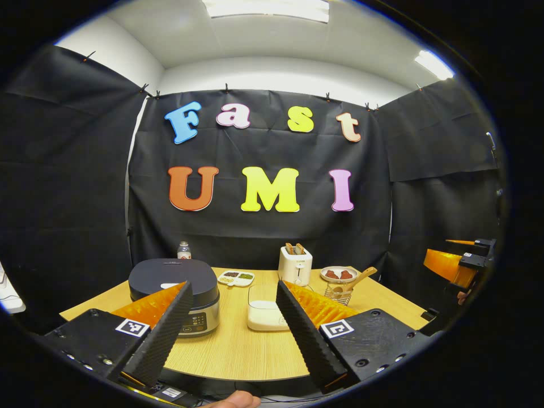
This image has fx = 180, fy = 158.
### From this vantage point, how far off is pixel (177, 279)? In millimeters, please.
around 314 millimeters

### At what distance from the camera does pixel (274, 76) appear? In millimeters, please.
around 1082 millimeters

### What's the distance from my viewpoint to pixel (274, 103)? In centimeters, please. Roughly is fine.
around 103 centimeters

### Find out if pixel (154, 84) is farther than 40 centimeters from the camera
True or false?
true

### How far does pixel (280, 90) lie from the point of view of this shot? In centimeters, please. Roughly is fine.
around 107 centimeters

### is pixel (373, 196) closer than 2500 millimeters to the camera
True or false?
true

